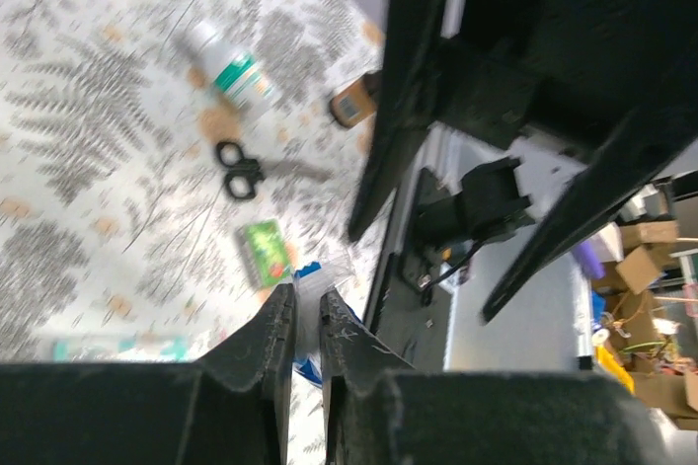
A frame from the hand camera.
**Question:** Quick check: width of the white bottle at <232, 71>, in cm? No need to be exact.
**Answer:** 5

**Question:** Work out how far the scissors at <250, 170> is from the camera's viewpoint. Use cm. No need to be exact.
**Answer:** 42

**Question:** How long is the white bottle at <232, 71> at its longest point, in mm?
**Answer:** 103

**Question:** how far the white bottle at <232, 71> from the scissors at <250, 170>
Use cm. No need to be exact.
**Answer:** 9

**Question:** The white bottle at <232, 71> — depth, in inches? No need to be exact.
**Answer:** 16

